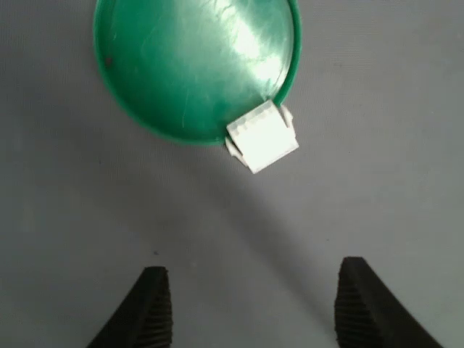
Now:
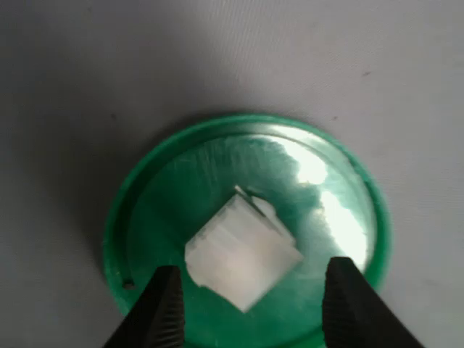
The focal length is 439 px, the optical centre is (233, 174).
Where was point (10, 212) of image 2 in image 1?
[12, 25]
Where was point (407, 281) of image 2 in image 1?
[319, 66]
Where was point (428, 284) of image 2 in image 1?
[337, 68]
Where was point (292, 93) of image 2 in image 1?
out of view
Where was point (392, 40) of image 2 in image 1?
out of view
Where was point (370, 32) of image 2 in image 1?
out of view
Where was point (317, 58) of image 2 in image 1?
out of view
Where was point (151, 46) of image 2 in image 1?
out of view
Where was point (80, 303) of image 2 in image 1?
[71, 100]
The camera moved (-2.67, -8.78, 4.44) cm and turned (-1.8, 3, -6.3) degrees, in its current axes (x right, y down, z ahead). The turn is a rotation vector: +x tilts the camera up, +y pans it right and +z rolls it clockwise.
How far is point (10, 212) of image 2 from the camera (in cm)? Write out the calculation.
Same point in image 1: (12, 25)
Lens distortion: small
Corrected for the turn = (12, 25) rotated by (1.8, -3, 6.3) degrees = (-1, -21)
Disparity in y = -21 - 212 = -233 px
Pixels from centre = -21 - 174 = -195 px
Depth = (focal length * move down - pixels from centre * move ahead) / disparity = (439 * (-8.78) - (-195) * 4.44) / (-233) = (-3854.42 - (-865.8)) / (-233) = -2988.62 / (-233) = 12.8 cm
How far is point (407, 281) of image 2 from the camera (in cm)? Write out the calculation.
Same point in image 1: (319, 66)
Lens distortion: small
Corrected for the turn = (319, 66) rotated by (1.8, -3, 6.3) degrees = (308, 61)
Disparity in y = 61 - 281 = -220 px
Pixels from centre = 61 - 174 = -113 px
Depth = (focal length * move down - pixels from centre * move ahead) / disparity = (439 * (-8.78) - (-113) * 4.44) / (-220) = (-3854.42 - (-501.72)) / (-220) = -3352.7 / (-220) = 15.2 cm
